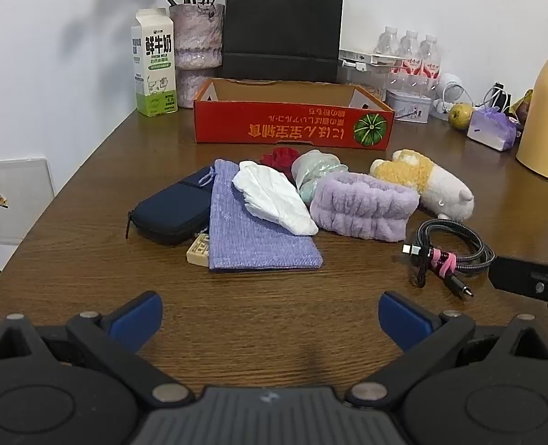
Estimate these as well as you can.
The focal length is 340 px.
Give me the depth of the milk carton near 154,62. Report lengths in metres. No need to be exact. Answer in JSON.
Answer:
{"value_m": 0.61}
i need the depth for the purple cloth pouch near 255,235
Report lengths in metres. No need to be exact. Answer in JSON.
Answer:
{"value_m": 0.32}
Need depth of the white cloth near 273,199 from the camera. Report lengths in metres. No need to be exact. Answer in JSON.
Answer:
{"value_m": 0.33}
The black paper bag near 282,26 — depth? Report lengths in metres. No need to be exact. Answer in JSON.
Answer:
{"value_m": 0.64}
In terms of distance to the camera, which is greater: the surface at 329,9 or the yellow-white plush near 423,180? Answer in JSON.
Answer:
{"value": "surface at 329,9"}
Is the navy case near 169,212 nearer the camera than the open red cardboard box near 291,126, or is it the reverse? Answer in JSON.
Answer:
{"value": "navy case"}
